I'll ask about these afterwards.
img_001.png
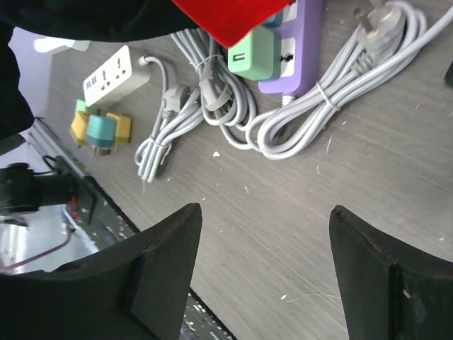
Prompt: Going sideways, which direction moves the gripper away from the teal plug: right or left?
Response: Right.

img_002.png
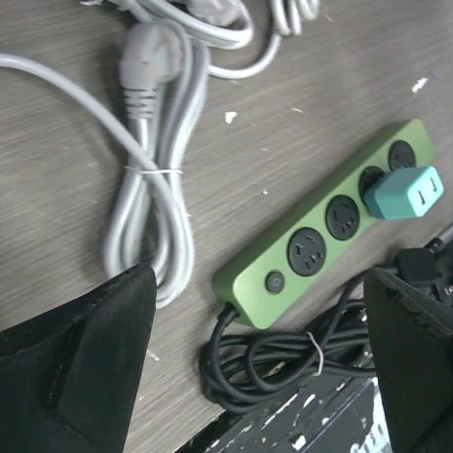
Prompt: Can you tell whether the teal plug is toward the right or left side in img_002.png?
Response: Right.

